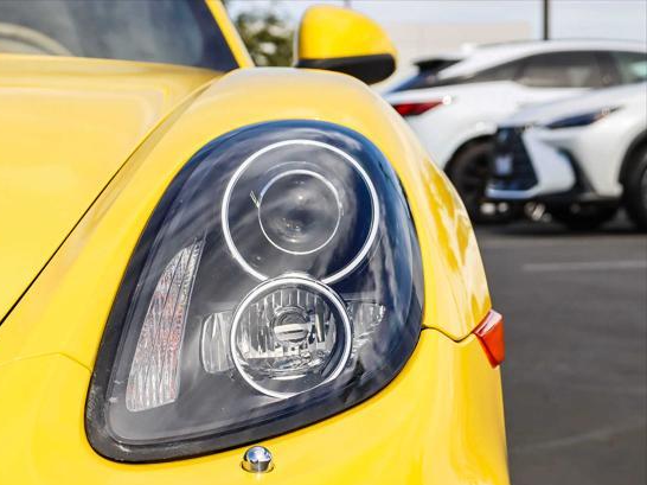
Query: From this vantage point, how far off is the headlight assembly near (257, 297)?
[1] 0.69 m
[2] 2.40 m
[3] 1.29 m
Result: [2] 2.40 m
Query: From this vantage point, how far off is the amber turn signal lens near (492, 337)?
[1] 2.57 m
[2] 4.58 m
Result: [1] 2.57 m
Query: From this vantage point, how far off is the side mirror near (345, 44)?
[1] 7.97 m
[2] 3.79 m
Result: [2] 3.79 m
